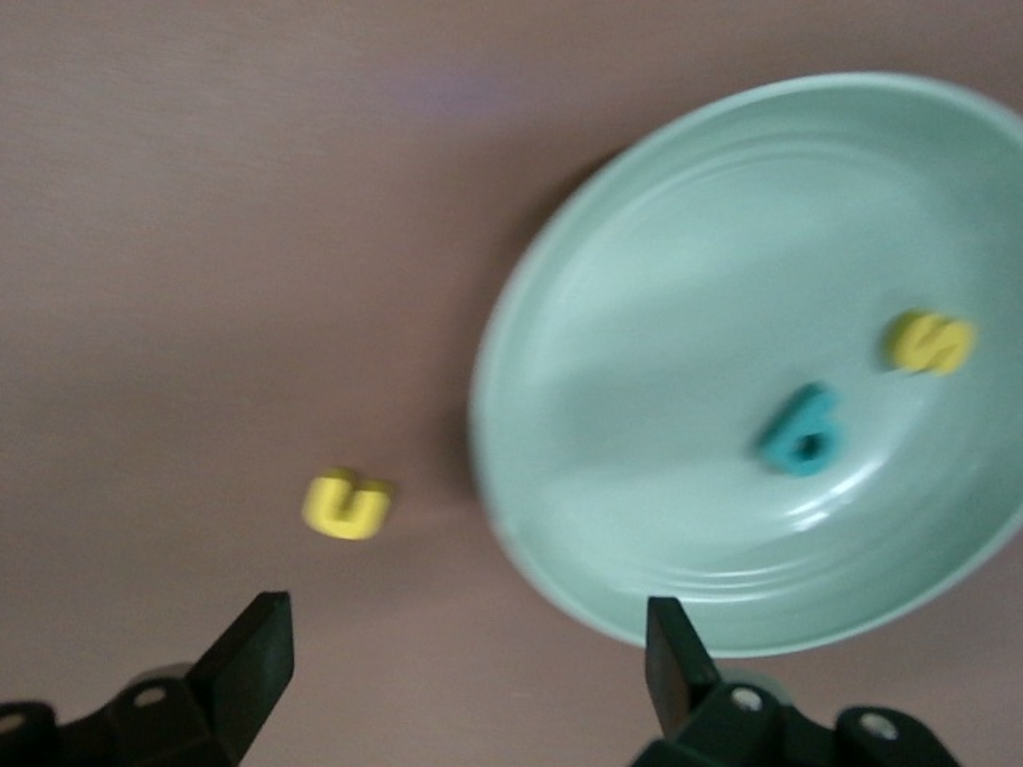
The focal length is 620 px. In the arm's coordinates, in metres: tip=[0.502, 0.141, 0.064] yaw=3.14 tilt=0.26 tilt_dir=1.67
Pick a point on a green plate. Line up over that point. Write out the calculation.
Green plate: at (672, 224)
Where the gripper would land: (478, 479)
Gap right in the picture ~ 0.063 m
Gap up in the picture ~ 0.092 m
Picture right, in the arm's axes = (cos(yaw), sin(yaw)) = (cos(3.14), sin(3.14)) = (-1.000, 0.002)
Picture up, in the arm's axes = (-sin(yaw), cos(yaw)) = (-0.002, -1.000)
Move = gap right * picture right + gap up * picture up = 0.063 * (-1.000, 0.002) + 0.092 * (-0.002, -1.000) = (-0.063, -0.092) m
New position = tip + move = (0.502, 0.141) + (-0.063, -0.092) = (0.439, 0.049) m
Distance to move = sqrt((-0.063)**2 + (-0.092)**2) = 0.112 m
Already lined up (within 0.02 m)? 0.112 >= 0.02, so no
